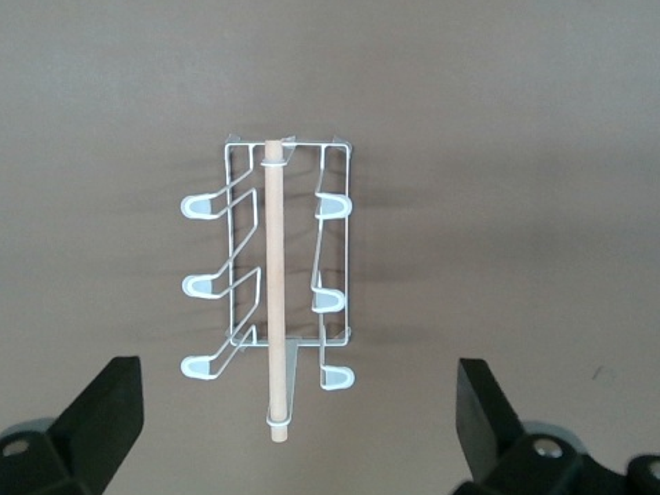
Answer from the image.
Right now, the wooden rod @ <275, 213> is 10.1 in from the gripper tips.
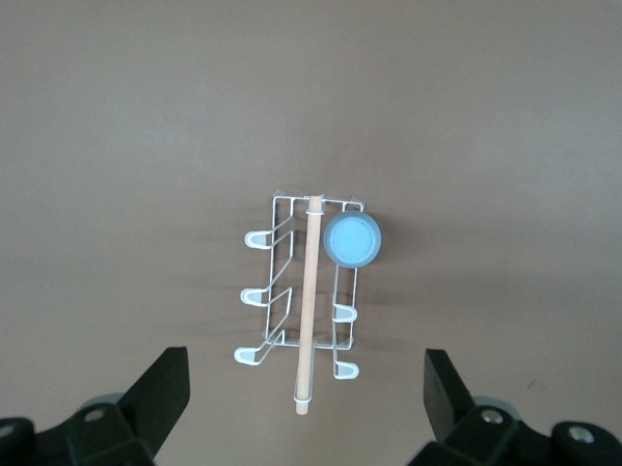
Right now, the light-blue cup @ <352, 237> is 11.6 in from the gripper tips.
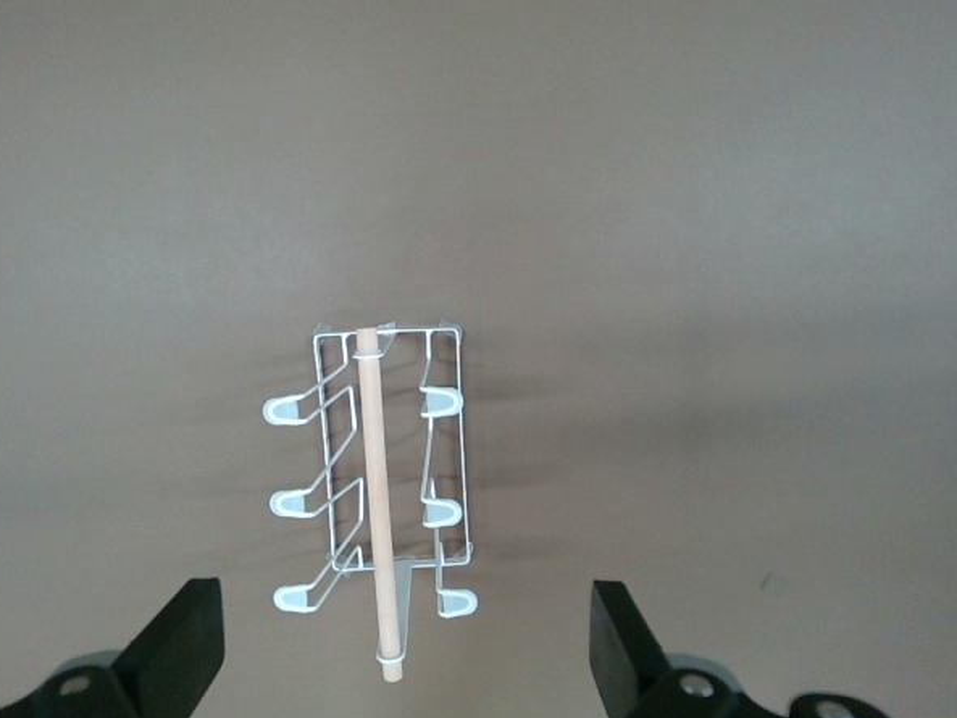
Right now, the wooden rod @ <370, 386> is 10.0 in from the gripper tips.
